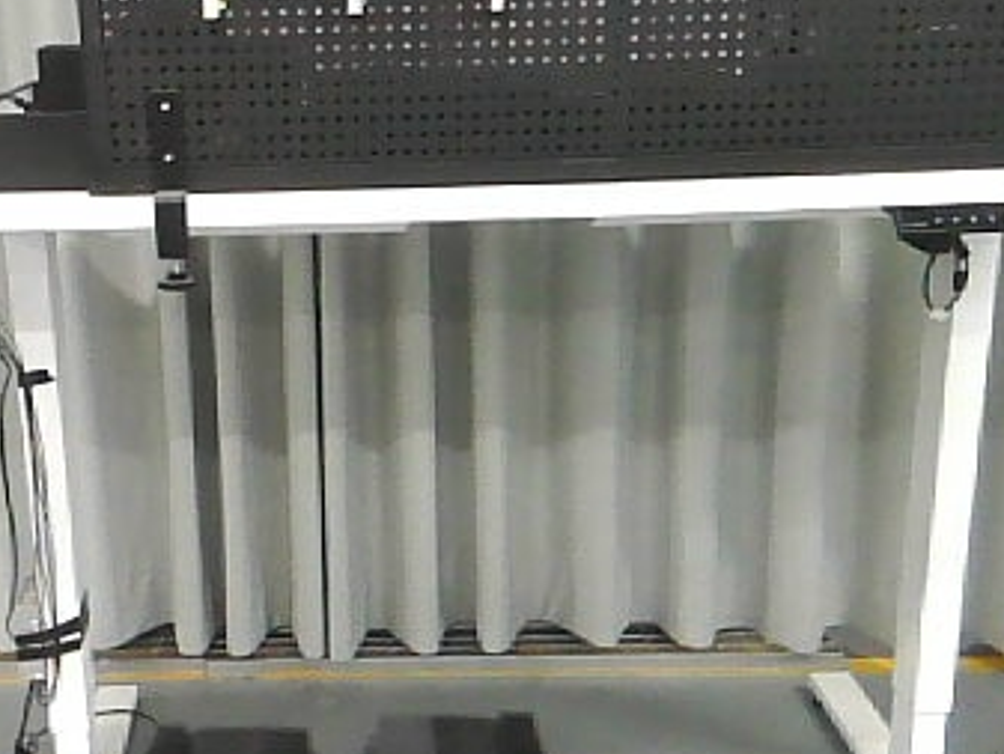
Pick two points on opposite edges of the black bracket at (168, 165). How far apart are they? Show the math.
Physical size ≈ 18.0 cm
Opposite edges: (164, 90), (175, 290)
Apparent size = √((175 − 164)² + (290 − 90)²) = 200 px
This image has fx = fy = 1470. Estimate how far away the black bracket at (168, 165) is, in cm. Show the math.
Depth = focal length × physical size ÷ apparent size = 1470 × 18.0 ÷ 200 = 132.3 cm
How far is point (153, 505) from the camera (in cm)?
224.0
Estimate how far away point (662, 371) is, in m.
2.160
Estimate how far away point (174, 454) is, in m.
2.172
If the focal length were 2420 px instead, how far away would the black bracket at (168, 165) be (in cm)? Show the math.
Depth = focal length × physical size ÷ apparent size = 2420 × 18.0 ÷ 200 = 217.8 cm
